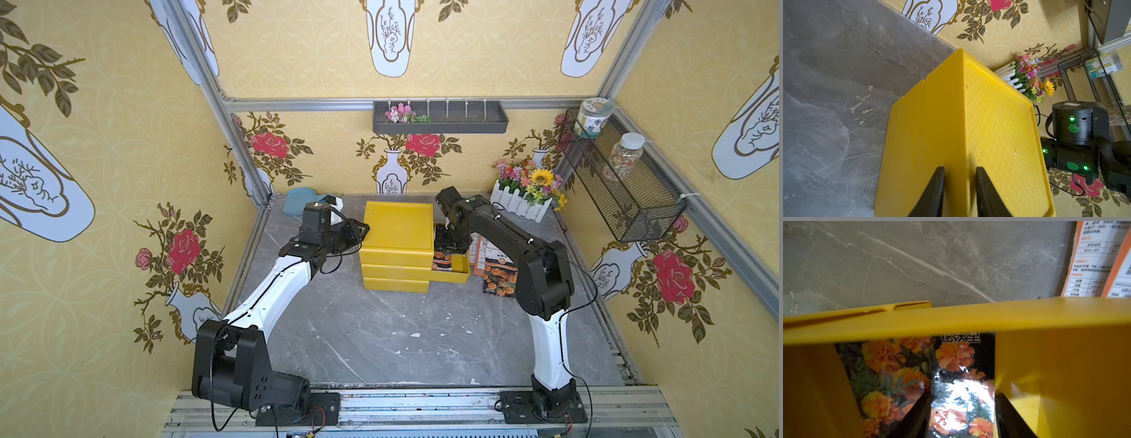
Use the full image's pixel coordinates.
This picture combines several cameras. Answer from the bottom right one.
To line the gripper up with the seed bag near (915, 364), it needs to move 0.037 meters left.
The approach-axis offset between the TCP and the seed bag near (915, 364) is 0.014 meters.
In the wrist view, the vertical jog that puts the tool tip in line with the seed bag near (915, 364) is 0.020 meters up.
